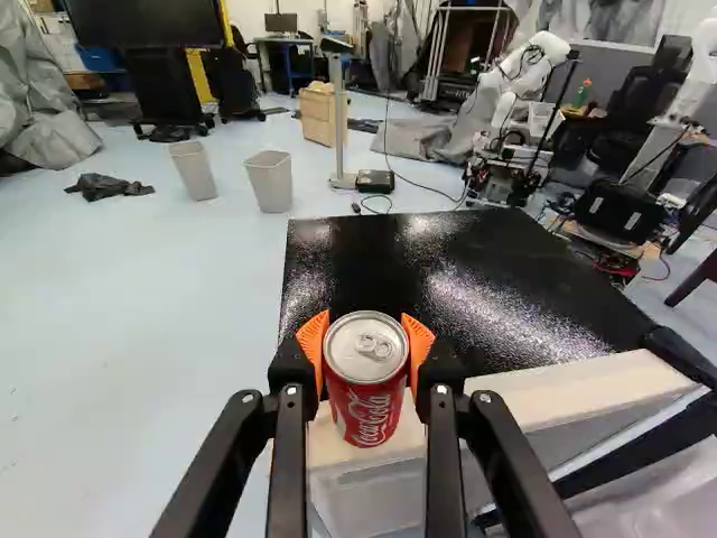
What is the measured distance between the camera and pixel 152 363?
109.7 cm

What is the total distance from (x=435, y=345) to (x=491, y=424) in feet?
0.175

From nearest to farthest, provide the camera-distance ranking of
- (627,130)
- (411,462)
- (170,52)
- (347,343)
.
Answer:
(347,343)
(411,462)
(627,130)
(170,52)

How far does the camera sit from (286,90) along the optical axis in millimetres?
6017

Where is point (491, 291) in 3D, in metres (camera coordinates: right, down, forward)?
(0.168, 0.015, 0.370)

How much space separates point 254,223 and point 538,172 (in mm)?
2178

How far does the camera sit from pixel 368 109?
17.010 feet

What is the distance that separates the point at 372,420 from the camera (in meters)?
0.185

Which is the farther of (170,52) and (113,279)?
(170,52)

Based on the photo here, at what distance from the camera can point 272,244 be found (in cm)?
177.2

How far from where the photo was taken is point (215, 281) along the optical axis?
1.481m

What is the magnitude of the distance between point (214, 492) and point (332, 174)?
2.772 m

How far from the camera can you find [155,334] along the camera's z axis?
120.4 centimetres

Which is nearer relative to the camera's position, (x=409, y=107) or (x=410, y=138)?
(x=410, y=138)

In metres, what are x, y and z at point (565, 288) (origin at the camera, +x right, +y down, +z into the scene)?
(0.277, 0.010, 0.378)

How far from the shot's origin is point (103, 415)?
93.4cm

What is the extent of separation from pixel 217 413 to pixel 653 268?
265.6cm

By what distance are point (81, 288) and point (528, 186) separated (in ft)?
9.840

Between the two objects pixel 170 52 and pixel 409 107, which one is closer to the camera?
pixel 170 52

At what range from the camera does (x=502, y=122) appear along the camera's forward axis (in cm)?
202.7

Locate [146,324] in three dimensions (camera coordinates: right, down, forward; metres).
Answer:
(-1.052, 0.202, 1.243)

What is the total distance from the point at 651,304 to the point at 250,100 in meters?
5.206

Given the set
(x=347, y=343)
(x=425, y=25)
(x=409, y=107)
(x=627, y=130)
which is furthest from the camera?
(x=425, y=25)
